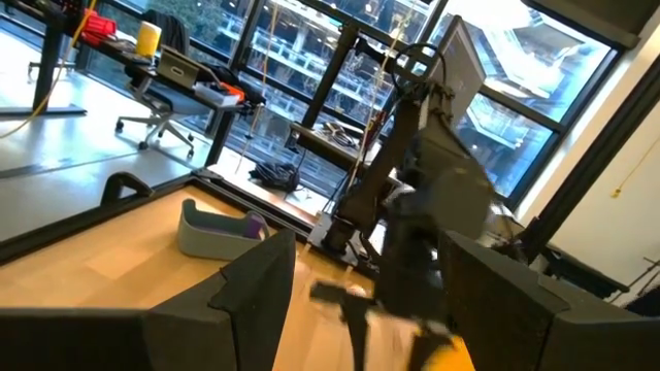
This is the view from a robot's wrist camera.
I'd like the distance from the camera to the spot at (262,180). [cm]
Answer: Looks like 312.2 cm.
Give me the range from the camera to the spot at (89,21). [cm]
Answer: 192.5 cm from the camera.
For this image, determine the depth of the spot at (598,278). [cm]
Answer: About 297.3 cm.
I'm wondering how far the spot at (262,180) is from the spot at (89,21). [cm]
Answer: Around 168.4 cm.
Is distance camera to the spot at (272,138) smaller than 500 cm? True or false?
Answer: true
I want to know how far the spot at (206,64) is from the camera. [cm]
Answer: It's 214.4 cm away.
